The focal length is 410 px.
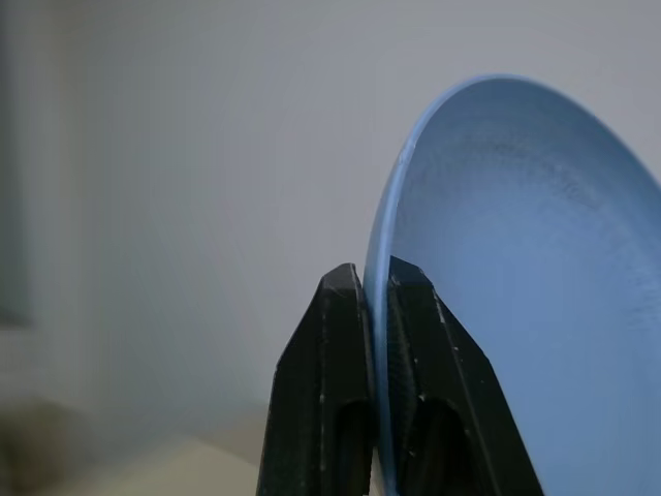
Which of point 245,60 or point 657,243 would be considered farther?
point 245,60

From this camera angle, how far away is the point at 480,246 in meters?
0.139

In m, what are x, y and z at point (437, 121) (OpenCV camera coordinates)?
(0.035, -0.040, 0.129)

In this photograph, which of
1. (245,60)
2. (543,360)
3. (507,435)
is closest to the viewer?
(507,435)

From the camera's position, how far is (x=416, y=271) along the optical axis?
0.079 m

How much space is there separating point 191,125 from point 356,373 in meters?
0.869

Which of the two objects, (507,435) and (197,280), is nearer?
(507,435)

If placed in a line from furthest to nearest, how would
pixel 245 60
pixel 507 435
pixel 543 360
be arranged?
pixel 245 60 → pixel 543 360 → pixel 507 435

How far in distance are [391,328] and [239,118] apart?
0.802 m

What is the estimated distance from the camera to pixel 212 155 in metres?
0.828

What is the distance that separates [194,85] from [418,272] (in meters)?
0.872

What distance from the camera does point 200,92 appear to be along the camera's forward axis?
827mm

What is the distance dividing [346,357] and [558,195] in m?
0.145

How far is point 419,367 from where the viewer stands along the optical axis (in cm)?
6.3

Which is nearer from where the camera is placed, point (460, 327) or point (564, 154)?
point (460, 327)

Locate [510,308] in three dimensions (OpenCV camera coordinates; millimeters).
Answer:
(63, 21, 138)

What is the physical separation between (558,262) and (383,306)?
11.9 centimetres

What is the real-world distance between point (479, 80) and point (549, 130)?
50mm

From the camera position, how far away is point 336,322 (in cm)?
6.9

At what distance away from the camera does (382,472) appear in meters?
0.065

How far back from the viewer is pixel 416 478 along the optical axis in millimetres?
62

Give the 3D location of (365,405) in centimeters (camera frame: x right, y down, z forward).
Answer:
(0.6, 2.4, 6.1)

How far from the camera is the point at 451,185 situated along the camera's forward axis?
0.137m
